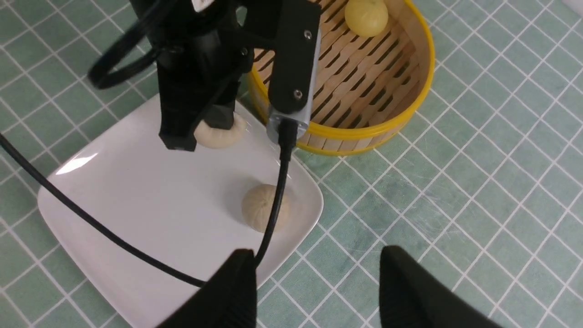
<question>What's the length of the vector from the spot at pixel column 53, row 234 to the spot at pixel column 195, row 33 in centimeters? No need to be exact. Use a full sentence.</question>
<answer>The distance from the spot at pixel column 53, row 234 to the spot at pixel column 195, row 33 is 32cm.</answer>
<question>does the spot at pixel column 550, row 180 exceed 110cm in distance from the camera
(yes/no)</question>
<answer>No</answer>
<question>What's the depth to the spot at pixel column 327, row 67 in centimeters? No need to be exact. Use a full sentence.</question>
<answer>The spot at pixel column 327, row 67 has a depth from the camera of 52cm.</answer>
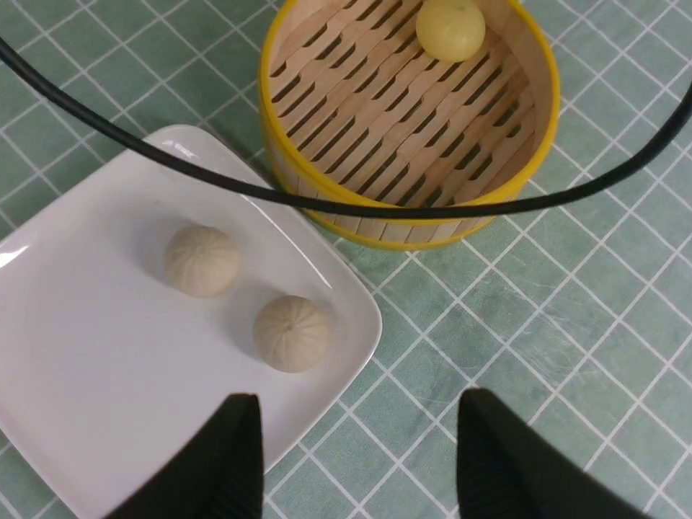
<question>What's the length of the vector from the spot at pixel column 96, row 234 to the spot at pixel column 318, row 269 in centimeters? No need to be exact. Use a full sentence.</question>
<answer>The distance from the spot at pixel column 96, row 234 to the spot at pixel column 318, row 269 is 17cm.</answer>
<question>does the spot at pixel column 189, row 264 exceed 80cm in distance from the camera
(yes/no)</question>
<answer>No</answer>
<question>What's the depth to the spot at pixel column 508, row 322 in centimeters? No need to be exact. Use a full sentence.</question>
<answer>The spot at pixel column 508, row 322 has a depth from the camera of 50cm.</answer>
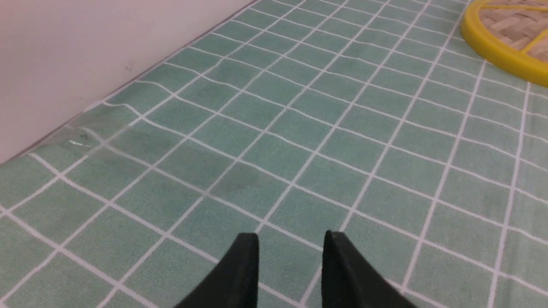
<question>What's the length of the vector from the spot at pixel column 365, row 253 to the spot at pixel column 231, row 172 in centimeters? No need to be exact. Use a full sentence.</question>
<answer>The distance from the spot at pixel column 365, row 253 to the spot at pixel column 231, row 172 is 11cm.</answer>
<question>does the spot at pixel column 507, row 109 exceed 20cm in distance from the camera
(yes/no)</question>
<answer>Yes</answer>
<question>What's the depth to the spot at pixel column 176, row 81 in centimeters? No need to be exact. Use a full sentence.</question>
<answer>The spot at pixel column 176, row 81 has a depth from the camera of 36cm.</answer>
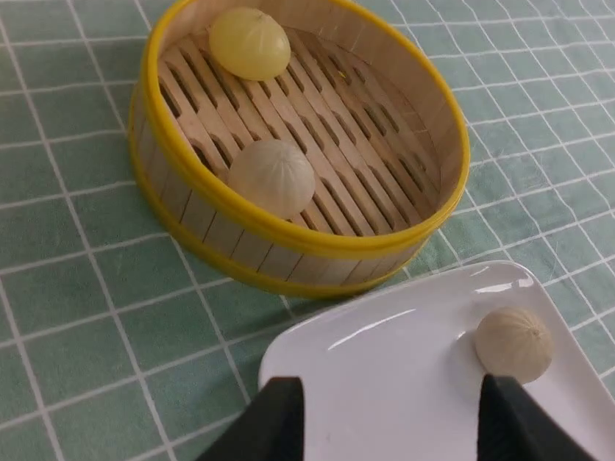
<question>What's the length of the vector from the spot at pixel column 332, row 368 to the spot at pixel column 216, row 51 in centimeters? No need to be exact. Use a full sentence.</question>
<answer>The distance from the spot at pixel column 332, row 368 to the spot at pixel column 216, row 51 is 22cm.</answer>
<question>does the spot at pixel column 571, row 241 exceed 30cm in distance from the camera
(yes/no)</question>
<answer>Yes</answer>
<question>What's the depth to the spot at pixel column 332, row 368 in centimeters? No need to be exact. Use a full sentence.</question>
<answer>The spot at pixel column 332, row 368 has a depth from the camera of 38cm.</answer>
